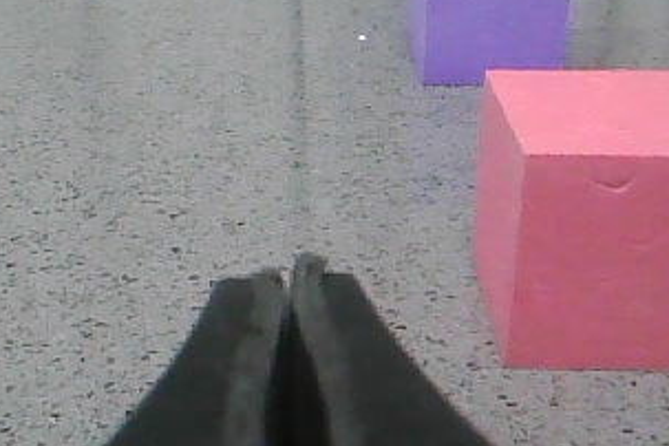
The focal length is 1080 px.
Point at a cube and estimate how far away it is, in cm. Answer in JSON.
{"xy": [623, 202], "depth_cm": 25.8}
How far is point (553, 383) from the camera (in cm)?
26.9
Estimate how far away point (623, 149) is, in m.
0.26
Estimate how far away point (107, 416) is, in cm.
26.1
